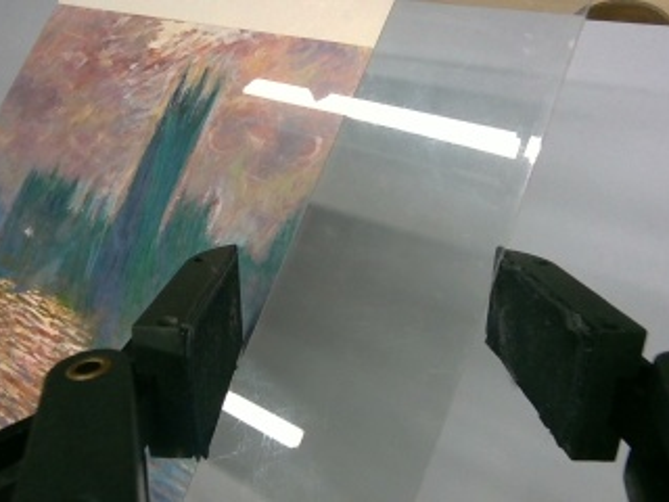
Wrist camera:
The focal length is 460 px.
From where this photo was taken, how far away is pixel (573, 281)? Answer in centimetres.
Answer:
8.4
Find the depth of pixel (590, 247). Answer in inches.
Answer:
6.9
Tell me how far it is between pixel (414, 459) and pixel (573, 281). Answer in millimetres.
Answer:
105
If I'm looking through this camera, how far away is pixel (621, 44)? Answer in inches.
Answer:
8.0
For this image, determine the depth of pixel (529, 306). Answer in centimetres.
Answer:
8.5
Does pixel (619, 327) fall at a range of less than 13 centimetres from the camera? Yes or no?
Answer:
yes
